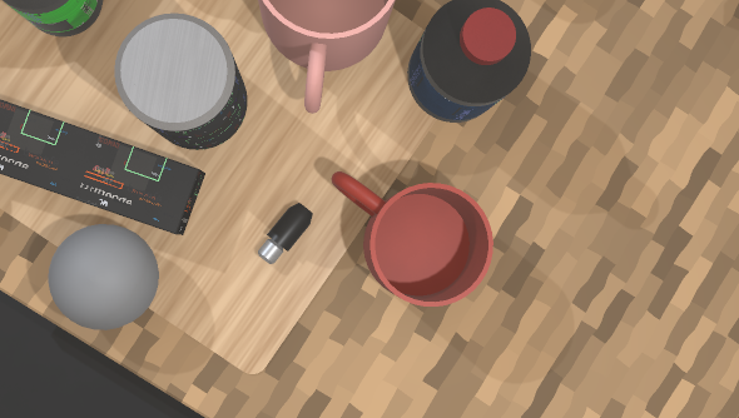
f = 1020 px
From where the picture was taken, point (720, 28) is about 71.7 centimeters away.
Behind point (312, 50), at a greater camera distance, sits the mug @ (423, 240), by 9.1 centimeters.
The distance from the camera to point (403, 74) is 70.2 centimeters.
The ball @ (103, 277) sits 62.0 centimeters from the camera.
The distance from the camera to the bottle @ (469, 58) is 57.6 centimeters.
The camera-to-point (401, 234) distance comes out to 69.4 centimeters.
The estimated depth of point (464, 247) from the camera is 69.6 centimeters.
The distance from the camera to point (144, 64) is 57.0 centimeters.
